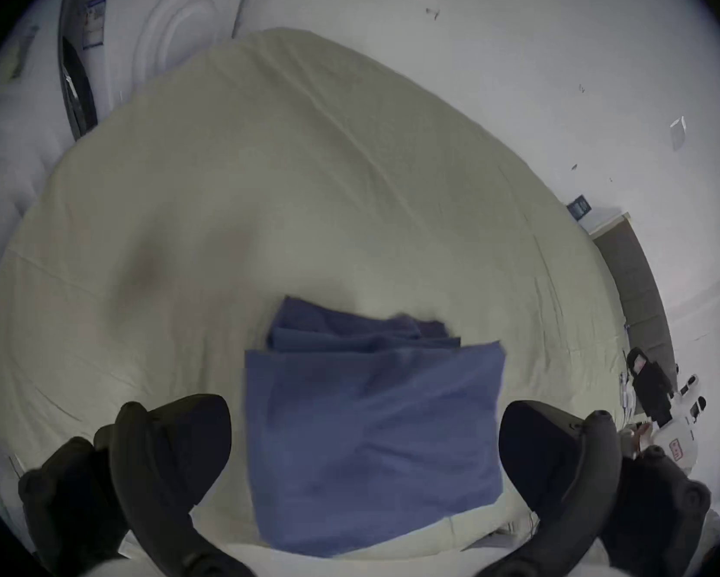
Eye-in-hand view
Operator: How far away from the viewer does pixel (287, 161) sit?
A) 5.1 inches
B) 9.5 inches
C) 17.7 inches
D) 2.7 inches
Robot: B)
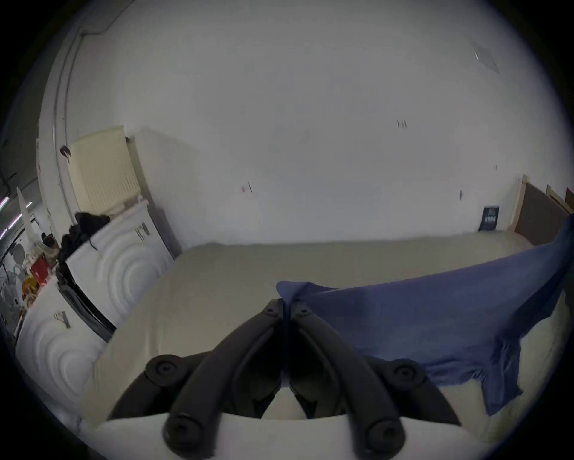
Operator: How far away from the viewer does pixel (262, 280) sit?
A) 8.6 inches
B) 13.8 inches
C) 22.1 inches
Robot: C)
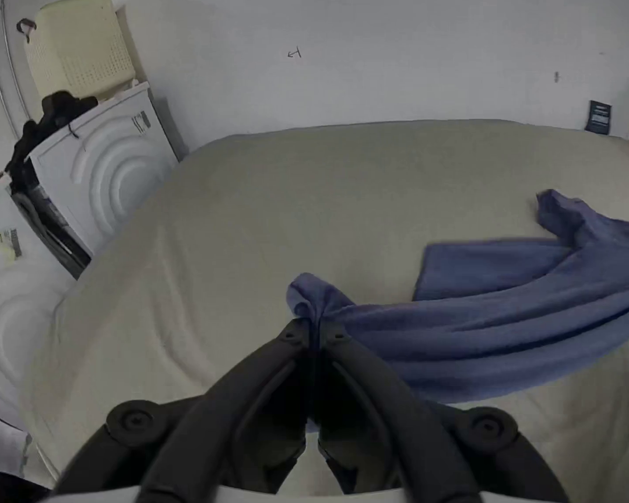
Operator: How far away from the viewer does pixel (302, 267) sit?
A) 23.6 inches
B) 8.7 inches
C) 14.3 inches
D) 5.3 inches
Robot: C)
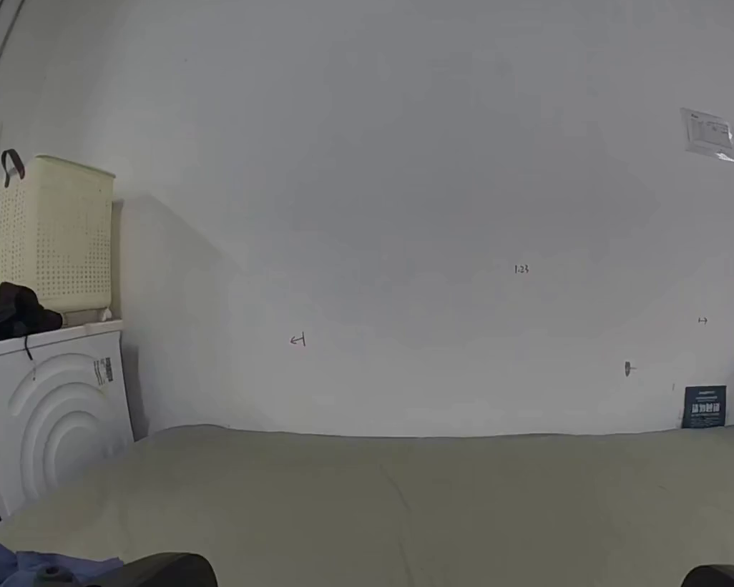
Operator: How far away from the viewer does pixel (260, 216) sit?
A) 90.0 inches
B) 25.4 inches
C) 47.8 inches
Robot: C)
